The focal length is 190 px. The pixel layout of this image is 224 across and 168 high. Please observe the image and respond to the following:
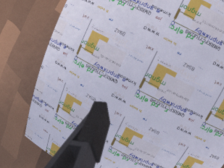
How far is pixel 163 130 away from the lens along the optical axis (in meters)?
0.161

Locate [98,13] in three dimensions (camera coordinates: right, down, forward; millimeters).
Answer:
(-14, -62, 159)

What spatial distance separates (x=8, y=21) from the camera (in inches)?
7.69

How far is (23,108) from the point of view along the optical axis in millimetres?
208

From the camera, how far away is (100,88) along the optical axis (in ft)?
0.562

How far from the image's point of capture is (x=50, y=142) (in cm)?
20.5

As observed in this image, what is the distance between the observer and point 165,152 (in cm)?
16.5

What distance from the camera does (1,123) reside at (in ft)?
0.753

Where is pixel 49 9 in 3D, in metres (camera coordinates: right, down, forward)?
(-0.067, -0.072, 0.174)

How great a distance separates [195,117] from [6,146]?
10.02 inches

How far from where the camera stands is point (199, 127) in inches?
5.92

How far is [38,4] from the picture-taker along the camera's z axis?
0.178m

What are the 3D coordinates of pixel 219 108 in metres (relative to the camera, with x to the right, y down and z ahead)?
(0.092, 0.023, 0.142)
